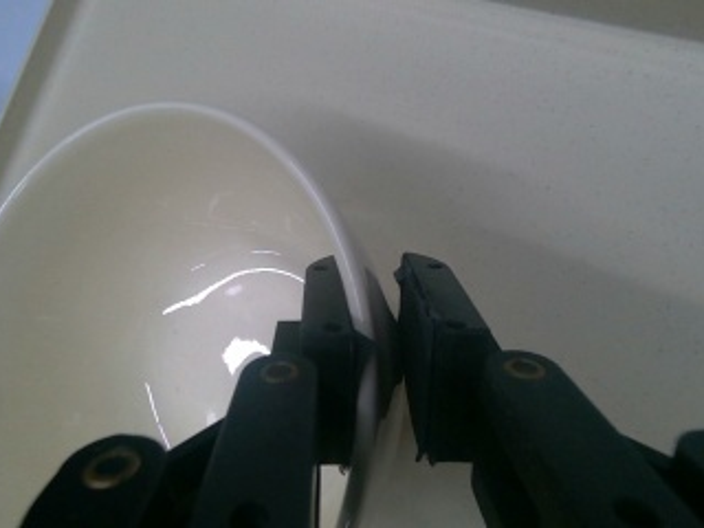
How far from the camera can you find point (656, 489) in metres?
0.049

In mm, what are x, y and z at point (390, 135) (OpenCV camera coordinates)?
(12, -40, 150)

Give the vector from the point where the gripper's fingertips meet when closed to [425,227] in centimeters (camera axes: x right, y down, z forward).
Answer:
(1.7, -1.9, 2.9)

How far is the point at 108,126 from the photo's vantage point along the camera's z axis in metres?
0.121

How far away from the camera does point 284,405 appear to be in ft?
0.203

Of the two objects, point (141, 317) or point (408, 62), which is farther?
point (141, 317)

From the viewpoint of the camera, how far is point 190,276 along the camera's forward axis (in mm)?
169

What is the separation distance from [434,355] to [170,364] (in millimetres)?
126

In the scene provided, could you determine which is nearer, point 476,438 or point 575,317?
point 476,438

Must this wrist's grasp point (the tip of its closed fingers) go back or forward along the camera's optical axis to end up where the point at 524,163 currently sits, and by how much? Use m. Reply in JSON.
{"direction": "forward", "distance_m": 0.020}

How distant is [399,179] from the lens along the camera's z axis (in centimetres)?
14.7

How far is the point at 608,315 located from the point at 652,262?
0.016 m

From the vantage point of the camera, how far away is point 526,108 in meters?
0.135

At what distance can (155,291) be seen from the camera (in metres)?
0.170

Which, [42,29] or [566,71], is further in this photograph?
[42,29]

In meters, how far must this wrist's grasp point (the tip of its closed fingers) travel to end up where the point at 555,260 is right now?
0.051

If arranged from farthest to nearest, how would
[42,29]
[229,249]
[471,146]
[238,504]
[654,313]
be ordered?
[42,29]
[229,249]
[471,146]
[654,313]
[238,504]

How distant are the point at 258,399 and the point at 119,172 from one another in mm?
105

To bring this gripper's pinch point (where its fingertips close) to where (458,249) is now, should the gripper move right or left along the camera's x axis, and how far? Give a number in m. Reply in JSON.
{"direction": "right", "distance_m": 0.026}

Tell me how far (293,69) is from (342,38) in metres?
0.020

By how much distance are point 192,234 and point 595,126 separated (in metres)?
0.126

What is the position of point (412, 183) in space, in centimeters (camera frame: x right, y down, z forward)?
(1.8, -2.4, 14.5)

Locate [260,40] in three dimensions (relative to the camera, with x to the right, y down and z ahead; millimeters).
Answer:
(-34, -83, 176)

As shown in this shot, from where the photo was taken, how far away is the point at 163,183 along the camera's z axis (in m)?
0.145

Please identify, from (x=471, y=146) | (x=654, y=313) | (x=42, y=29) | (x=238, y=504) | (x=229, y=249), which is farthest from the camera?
(x=42, y=29)

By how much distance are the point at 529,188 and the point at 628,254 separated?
29mm

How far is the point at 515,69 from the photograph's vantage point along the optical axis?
0.451 ft
